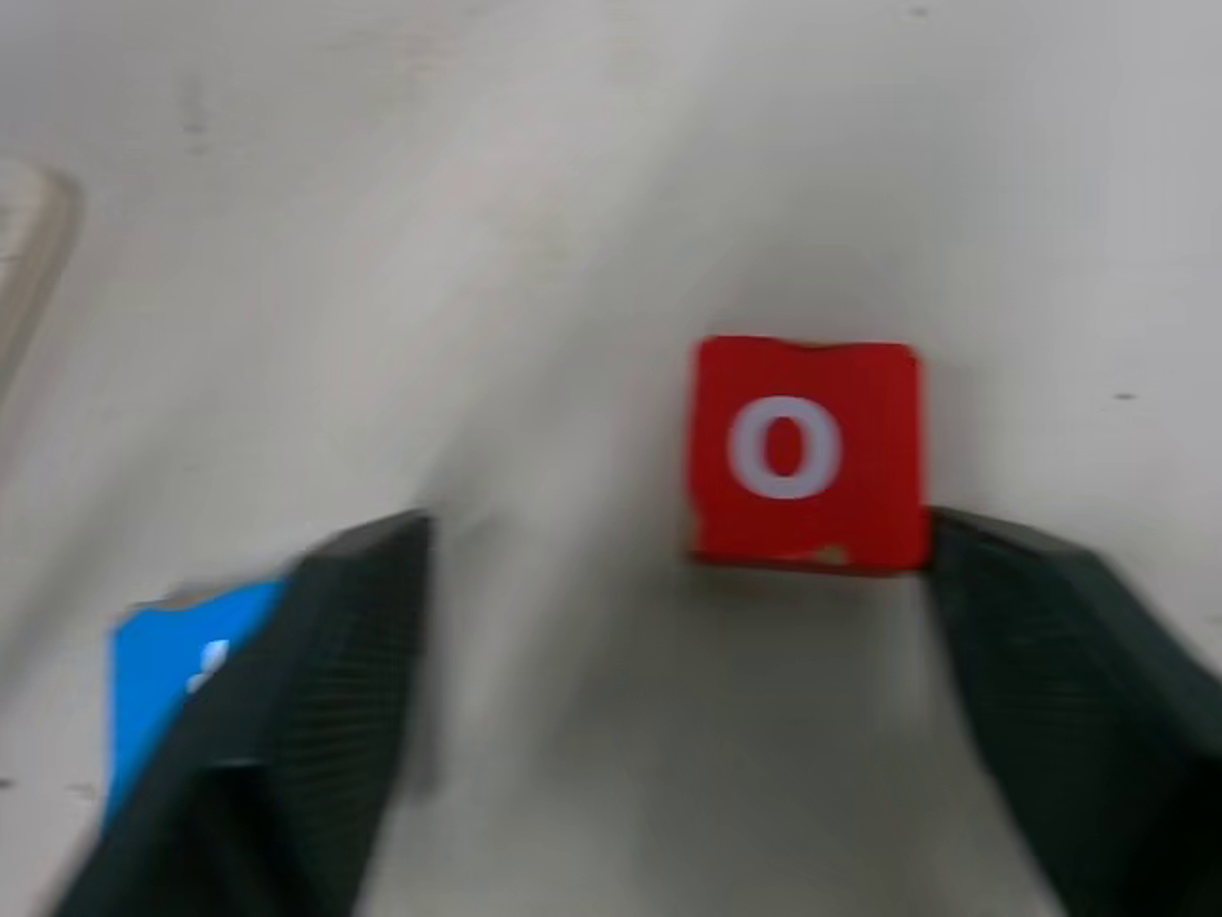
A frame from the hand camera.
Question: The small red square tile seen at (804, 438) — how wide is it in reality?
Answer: about 3.0 cm

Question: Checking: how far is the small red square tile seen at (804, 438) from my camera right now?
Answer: about 9.8 cm

